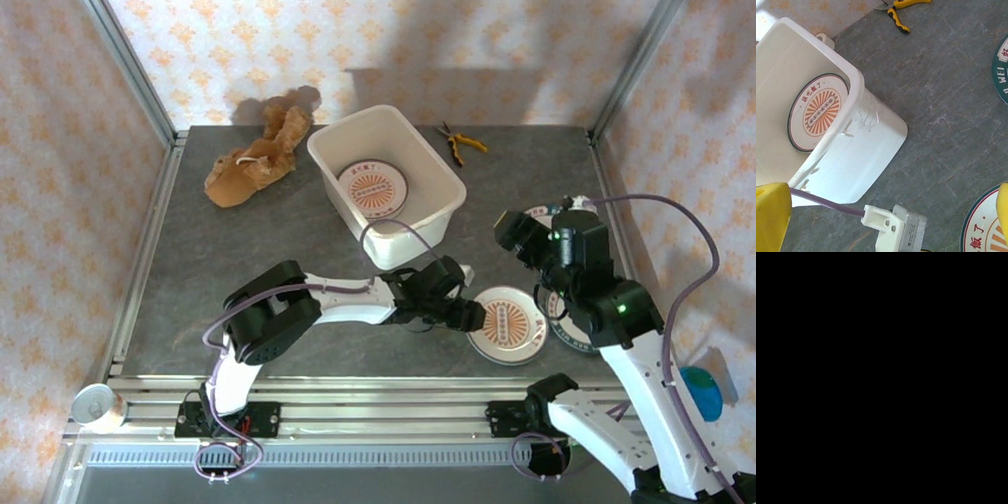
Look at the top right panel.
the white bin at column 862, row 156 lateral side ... Left
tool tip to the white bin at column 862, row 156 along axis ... 20.6 cm
